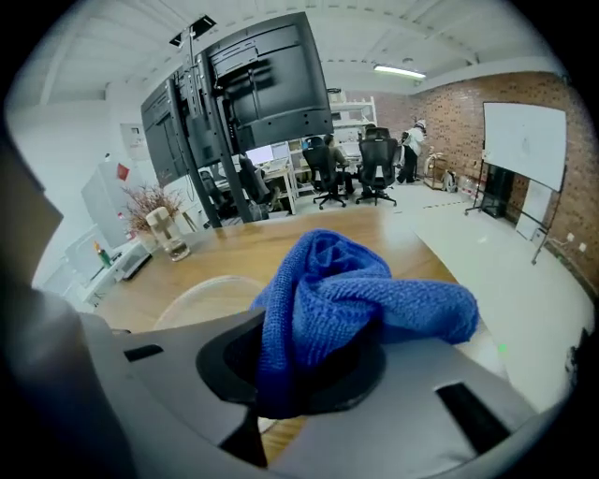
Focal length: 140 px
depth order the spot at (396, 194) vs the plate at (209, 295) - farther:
spot at (396, 194)
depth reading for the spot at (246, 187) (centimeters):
178
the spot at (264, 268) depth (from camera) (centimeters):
27
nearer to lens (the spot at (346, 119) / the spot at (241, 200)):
spot at (241, 200)
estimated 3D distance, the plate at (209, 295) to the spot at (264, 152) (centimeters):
278
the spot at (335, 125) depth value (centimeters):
260
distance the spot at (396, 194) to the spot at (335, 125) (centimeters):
197
